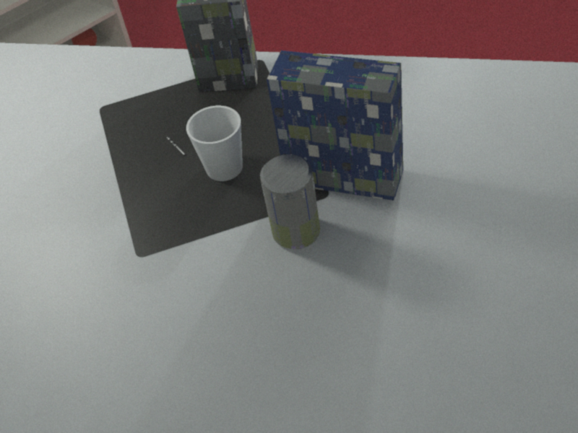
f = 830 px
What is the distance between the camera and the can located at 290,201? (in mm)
1032
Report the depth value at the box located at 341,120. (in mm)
1056
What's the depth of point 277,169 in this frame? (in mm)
1040
